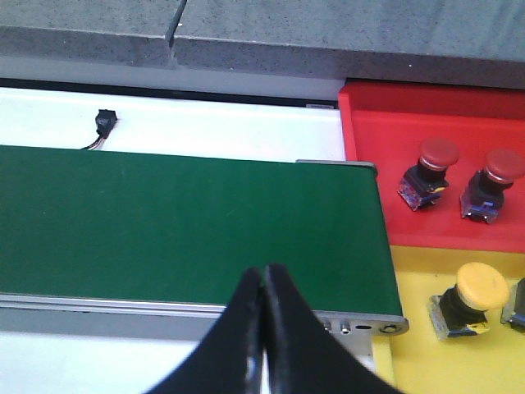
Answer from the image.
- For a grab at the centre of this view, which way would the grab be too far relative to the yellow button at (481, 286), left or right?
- Left
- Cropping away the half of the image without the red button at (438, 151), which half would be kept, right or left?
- Right
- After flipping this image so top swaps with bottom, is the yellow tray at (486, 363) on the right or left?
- Right
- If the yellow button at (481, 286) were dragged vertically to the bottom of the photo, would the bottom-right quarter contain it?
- Yes
